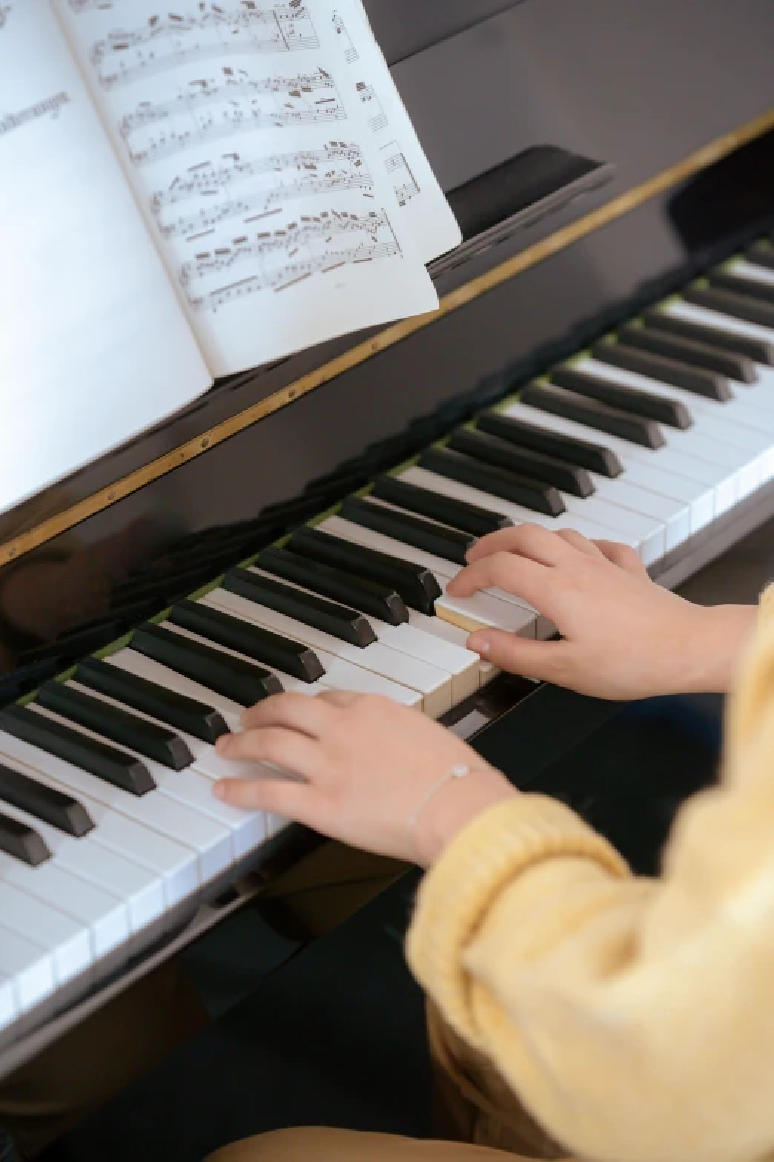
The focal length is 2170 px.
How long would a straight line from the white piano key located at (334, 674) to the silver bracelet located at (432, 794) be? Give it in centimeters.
17.0 centimeters.
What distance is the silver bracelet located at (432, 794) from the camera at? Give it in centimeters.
103.9 centimeters.
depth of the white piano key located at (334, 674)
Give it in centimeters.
119.4 centimeters.
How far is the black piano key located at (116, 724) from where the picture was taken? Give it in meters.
1.157 meters.
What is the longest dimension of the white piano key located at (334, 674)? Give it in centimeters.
14.4 centimeters.
